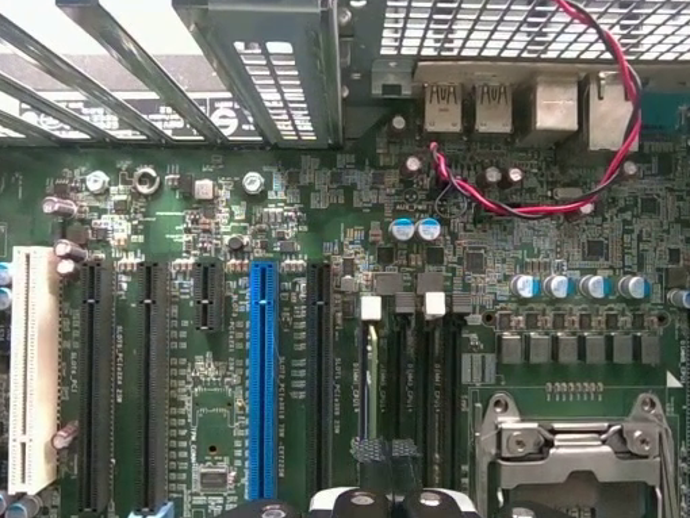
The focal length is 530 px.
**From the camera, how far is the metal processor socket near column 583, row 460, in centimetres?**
I'd say 19.2 centimetres.

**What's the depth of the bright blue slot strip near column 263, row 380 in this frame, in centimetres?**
Roughly 19.5 centimetres from the viewpoint.

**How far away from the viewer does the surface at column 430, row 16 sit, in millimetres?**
Around 139 millimetres.

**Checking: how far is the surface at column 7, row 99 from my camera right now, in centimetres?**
Roughly 15.2 centimetres from the viewpoint.

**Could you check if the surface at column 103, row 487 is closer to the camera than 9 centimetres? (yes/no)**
no

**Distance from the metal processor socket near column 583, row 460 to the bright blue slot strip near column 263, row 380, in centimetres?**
That's roughly 12.1 centimetres.

